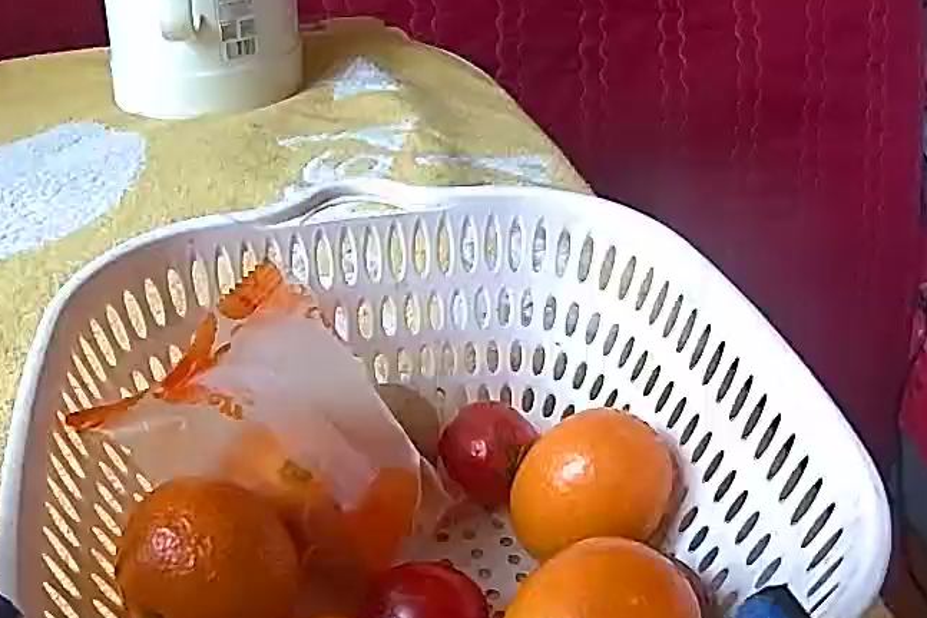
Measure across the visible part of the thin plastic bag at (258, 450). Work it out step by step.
Physical size ≈ 7.0 cm
Opposite edges: (183, 354), (362, 583)
Size in pixels = sqrt((362 - 183)^2 + (583 - 354)^2) = 291 px
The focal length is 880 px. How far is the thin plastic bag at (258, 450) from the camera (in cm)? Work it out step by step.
Depth = focal length * physical size / size in pixels = 880 * 7.0 / 291 = 21.2 cm
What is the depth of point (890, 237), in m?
1.076
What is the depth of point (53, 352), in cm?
19.6
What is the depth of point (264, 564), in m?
0.175
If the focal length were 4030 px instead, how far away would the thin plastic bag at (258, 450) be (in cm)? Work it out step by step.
Depth = focal length * physical size / size in pixels = 4030 * 7.0 / 291 = 96.9 cm
